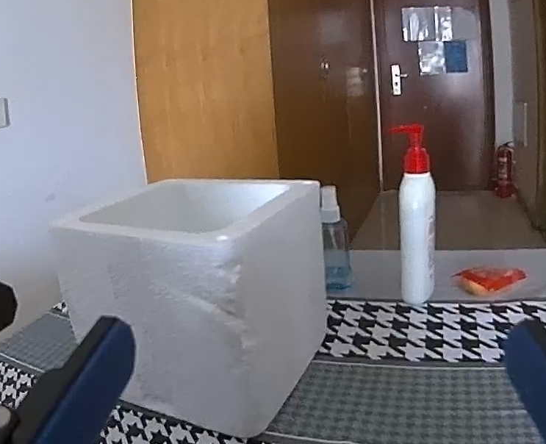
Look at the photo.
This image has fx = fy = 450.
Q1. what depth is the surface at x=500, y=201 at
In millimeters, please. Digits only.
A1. 3310

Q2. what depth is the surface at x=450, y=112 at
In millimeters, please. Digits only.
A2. 3580

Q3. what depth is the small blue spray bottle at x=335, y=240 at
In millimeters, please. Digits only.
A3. 530

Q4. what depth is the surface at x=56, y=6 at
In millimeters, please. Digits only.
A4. 1245

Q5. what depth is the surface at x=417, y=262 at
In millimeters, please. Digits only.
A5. 469

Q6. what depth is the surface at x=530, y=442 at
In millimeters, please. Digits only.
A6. 254

